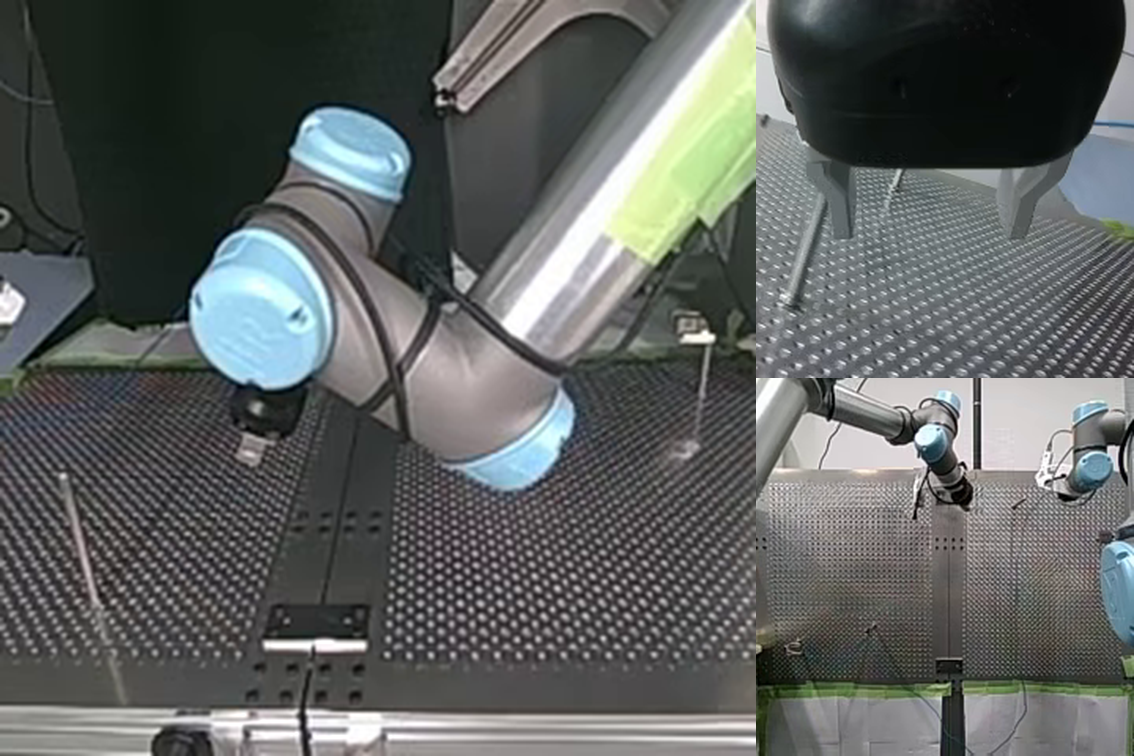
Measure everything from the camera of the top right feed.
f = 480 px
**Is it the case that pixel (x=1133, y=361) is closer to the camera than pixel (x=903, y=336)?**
no

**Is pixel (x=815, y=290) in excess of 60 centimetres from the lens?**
no

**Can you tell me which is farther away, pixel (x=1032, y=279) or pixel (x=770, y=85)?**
pixel (x=770, y=85)

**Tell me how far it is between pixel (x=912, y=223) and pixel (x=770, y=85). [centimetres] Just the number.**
76

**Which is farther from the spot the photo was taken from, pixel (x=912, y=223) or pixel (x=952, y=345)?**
pixel (x=912, y=223)

